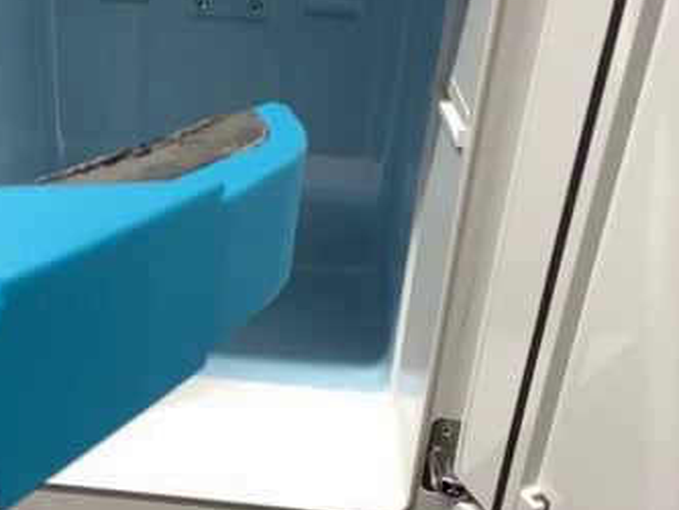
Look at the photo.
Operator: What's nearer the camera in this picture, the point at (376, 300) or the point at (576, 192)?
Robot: The point at (576, 192).
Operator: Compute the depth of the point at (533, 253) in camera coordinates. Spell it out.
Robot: Twenty-nine centimetres.
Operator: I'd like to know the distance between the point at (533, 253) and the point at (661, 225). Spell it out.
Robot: Five centimetres.
